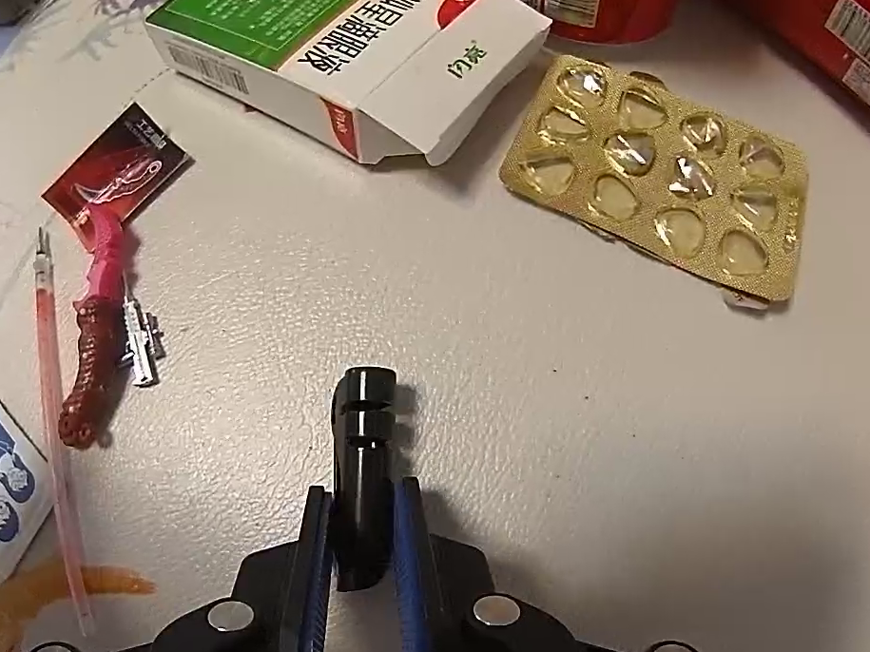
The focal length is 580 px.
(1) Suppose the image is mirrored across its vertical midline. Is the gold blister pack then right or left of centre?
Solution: Left
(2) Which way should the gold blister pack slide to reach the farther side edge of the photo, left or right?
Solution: Left
